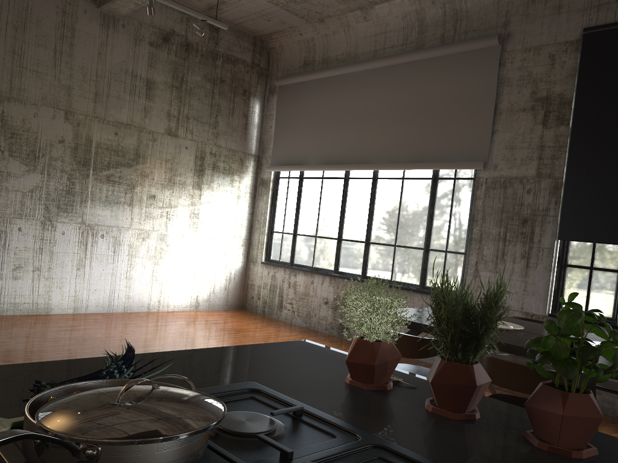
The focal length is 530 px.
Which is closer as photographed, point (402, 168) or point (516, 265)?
point (516, 265)

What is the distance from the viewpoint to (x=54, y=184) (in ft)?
25.9

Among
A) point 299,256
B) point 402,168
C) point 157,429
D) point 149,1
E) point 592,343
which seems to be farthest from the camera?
point 299,256

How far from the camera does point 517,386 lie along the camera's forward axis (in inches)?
128

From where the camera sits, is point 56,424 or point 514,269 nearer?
point 56,424

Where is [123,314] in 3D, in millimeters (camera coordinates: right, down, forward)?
(-3006, 1065, 8666)

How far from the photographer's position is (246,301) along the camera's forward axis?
10557 mm

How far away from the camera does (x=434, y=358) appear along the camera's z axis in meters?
7.48

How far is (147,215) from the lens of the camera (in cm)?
897

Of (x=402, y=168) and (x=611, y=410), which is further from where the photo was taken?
(x=402, y=168)

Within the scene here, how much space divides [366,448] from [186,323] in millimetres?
7863

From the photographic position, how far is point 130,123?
8613 mm

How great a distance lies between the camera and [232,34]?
9795 millimetres

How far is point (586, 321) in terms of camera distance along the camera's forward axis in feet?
19.9

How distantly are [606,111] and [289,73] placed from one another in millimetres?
5721

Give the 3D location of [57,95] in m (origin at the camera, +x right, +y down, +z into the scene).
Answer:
(-3.67, -2.24, 7.81)

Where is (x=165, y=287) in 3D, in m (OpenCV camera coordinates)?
(-2.51, 0.68, 9.34)

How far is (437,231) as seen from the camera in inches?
303

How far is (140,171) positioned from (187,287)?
88.0 inches

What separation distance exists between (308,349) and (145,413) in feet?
3.38

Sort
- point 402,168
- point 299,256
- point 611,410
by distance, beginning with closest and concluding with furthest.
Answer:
point 611,410, point 402,168, point 299,256

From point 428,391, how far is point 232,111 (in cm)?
923

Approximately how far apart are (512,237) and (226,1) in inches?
232
